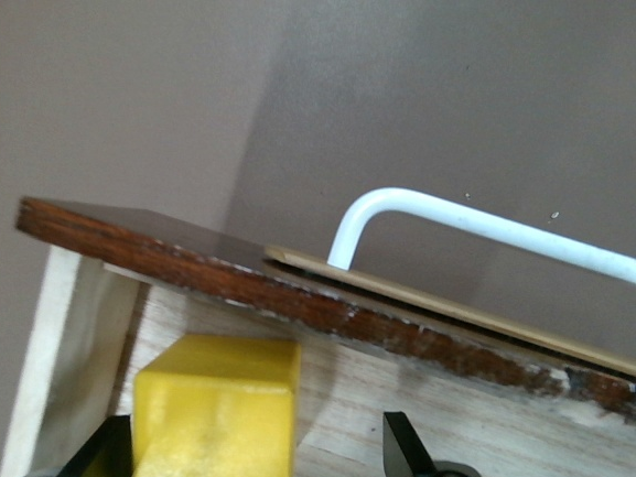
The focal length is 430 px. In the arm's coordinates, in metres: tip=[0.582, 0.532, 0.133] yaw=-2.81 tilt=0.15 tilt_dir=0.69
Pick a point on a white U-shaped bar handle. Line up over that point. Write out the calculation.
White U-shaped bar handle: at (461, 226)
Spot straight below the gripper: (258, 421)
Gap right in the image ≈ 0.068 m
Gap up in the image ≈ 0.076 m
Image right, in the arm's axes = (cos(yaw), sin(yaw)) = (cos(-2.81), sin(-2.81)) = (-0.946, -0.326)
Image up, in the arm's axes = (-sin(yaw), cos(yaw)) = (0.326, -0.946)
Move = gap right · image right + gap up · image up = 0.068 · (-0.946, -0.326) + 0.076 · (0.326, -0.946) = (-0.040, -0.094) m
Target = tip + move = (0.582, 0.532) + (-0.040, -0.094) = (0.542, 0.438) m
Length of the move = √((-0.040)² + (-0.094)²) = 0.102 m
Lined up already (within 0.02 m)? 0.102 ≥ 0.02, so no
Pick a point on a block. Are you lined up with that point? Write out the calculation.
Block: at (215, 429)
Spot straight below the gripper: (258, 421)
Gap right in the image ≈ -0.006 m
Gap up in the image ≈ 0.016 m
Image right, in the arm's axes = (cos(yaw), sin(yaw)) = (cos(-2.81), sin(-2.81)) = (-0.946, -0.326)
Image up, in the arm's axes = (-sin(yaw), cos(yaw)) = (0.326, -0.946)
Move = gap right · image right + gap up · image up = -0.006 · (-0.946, -0.326) + 0.016 · (0.326, -0.946) = (0.011, -0.013) m
Target = tip + move = (0.582, 0.532) + (0.011, -0.013) = (0.593, 0.519) m
Length of the move = √(0.011² + (-0.013)²) = 0.017 m
Lined up (within 0.02 m)? 0.017 < 0.02, so yes
